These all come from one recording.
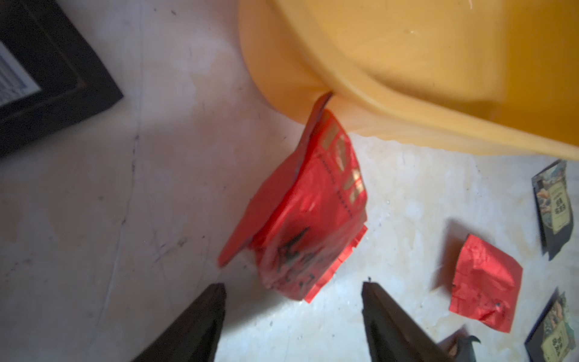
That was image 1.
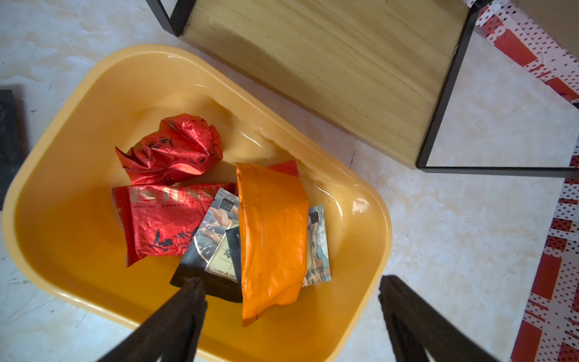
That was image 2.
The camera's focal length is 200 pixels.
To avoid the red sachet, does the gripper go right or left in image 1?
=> Left
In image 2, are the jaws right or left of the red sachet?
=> Right
